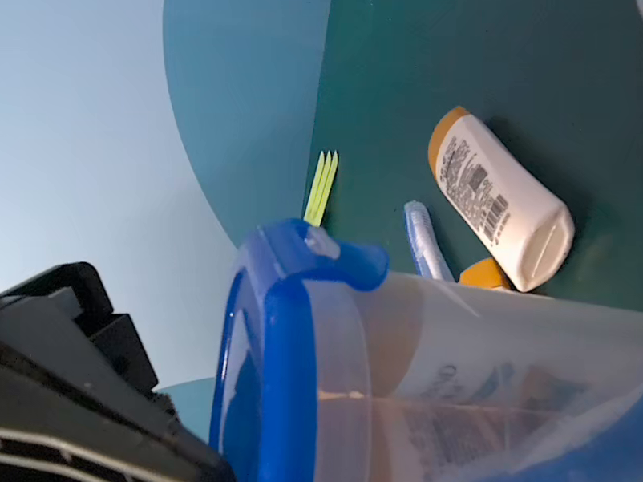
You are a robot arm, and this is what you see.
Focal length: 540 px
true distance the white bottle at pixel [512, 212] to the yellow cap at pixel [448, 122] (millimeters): 93
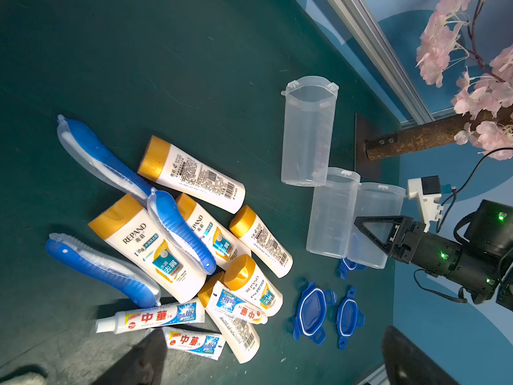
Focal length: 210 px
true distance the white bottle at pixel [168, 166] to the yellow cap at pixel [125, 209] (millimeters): 54
